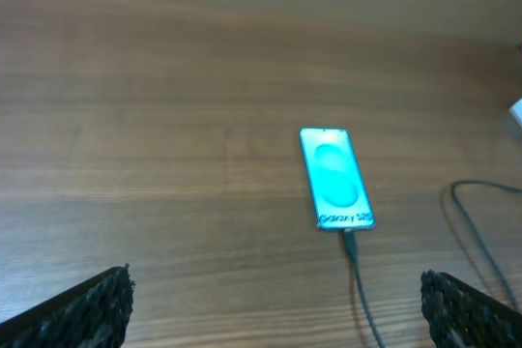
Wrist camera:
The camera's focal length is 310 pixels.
Check: the phone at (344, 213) lies to the left of the end effector? Yes or no? no
what's the forward distance to the phone from the fingertips along the gripper's axis 23.4 centimetres
